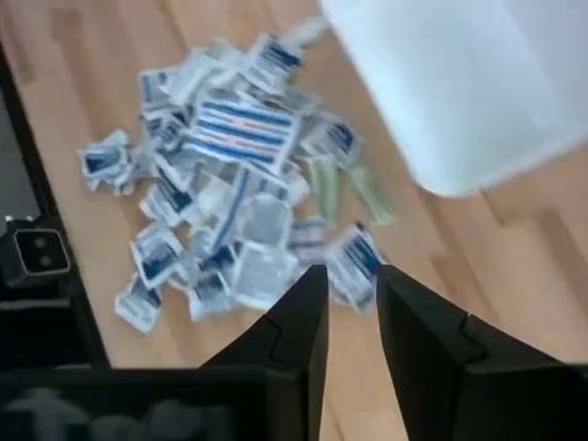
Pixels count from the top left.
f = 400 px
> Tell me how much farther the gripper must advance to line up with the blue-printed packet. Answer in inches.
7.8 inches
